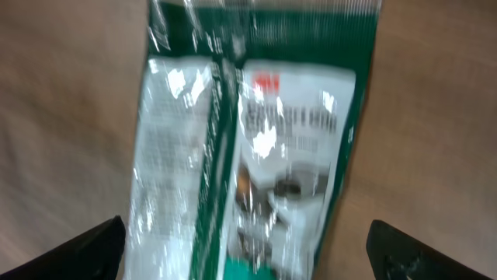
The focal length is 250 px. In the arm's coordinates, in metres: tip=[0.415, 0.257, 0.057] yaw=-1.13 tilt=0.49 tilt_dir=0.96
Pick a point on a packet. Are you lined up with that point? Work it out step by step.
Packet: pixel (256, 74)
Going straight down, the gripper lands at: (267, 202)
Gap right in the picture ≈ -0.007 m
Gap up in the picture ≈ 0.071 m
Picture right, in the arm's axes = (cos(yaw), sin(yaw)) = (cos(-1.13), sin(-1.13)) = (0.427, -0.904)
Picture up, in the arm's axes = (-sin(yaw), cos(yaw)) = (0.904, 0.427)
Move = gap right × picture right + gap up × picture up = -0.007 × (0.427, -0.904) + 0.071 × (0.904, 0.427) = (0.061, 0.037) m
Target = tip + move = (0.415, 0.257) + (0.061, 0.037) = (0.476, 0.294) m
Distance to move = √(0.061² + 0.037²) = 0.071 m
Lined up (within 0.02 m)? 0.071 ≥ 0.02, so no
